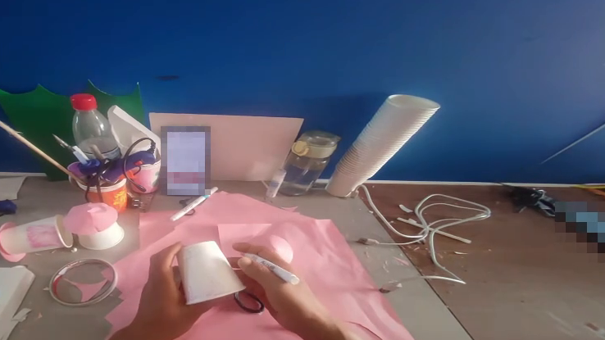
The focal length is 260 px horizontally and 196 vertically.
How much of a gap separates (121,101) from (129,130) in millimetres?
58

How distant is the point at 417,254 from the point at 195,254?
40.0 centimetres

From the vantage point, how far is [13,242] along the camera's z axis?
22.8cm

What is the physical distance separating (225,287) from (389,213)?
44.3 centimetres

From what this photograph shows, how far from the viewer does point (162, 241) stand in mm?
354

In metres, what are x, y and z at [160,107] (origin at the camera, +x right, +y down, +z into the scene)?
(-0.217, -0.136, 0.394)

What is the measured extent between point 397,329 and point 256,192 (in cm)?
35.1

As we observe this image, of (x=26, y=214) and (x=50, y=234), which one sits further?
(x=26, y=214)

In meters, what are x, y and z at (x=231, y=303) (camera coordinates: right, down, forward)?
(-0.083, 0.229, 0.301)

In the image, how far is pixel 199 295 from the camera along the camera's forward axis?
22.3cm

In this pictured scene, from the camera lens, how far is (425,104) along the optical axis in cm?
49.6

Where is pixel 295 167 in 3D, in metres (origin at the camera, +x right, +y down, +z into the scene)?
(-0.015, -0.005, 0.528)

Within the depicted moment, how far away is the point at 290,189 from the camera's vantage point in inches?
22.07

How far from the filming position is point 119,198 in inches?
14.04

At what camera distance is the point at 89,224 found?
26.8cm

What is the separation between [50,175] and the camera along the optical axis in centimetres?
38.3

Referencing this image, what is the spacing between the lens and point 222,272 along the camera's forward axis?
0.792 ft

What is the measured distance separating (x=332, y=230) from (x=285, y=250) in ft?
0.38

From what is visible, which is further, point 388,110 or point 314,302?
point 388,110

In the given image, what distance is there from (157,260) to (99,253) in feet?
0.53

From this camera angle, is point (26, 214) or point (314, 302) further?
point (26, 214)
